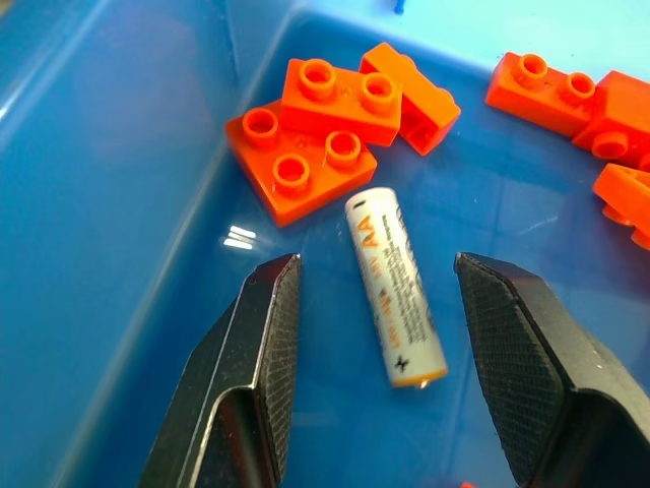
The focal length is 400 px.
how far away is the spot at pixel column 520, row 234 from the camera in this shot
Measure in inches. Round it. 5 inches
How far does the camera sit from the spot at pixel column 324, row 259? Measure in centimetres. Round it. 11 centimetres
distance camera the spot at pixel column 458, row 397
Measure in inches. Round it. 4 inches
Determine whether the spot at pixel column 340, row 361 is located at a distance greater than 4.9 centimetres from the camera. yes
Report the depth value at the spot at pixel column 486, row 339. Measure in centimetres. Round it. 9 centimetres
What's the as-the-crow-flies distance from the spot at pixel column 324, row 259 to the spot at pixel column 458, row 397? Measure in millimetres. 49 millimetres
